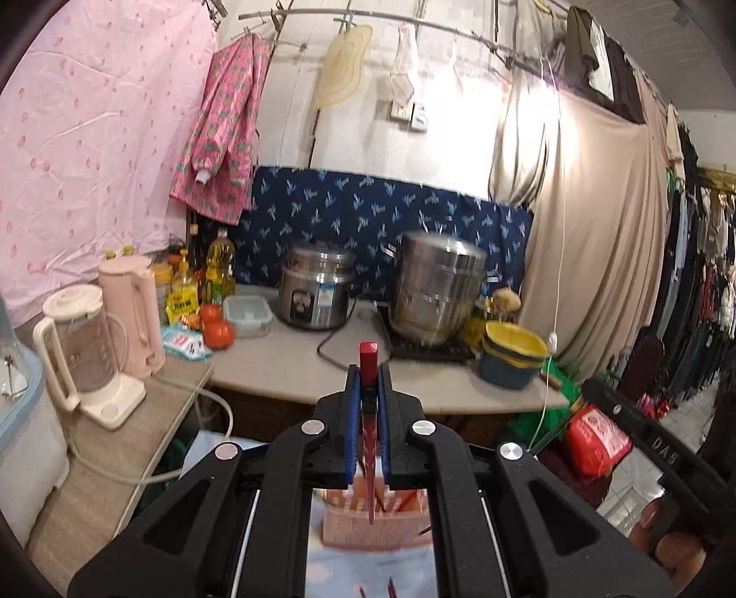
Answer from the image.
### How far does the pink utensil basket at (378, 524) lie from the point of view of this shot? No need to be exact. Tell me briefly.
It's about 27 cm away.

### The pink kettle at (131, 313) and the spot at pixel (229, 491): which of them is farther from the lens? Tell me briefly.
I think the pink kettle at (131, 313).

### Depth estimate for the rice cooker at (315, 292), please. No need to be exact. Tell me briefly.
About 84 cm from the camera.

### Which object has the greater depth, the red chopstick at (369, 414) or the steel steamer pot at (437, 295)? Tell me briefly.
The steel steamer pot is the more distant one.

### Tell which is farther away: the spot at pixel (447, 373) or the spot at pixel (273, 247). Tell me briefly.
That's the spot at pixel (273, 247).

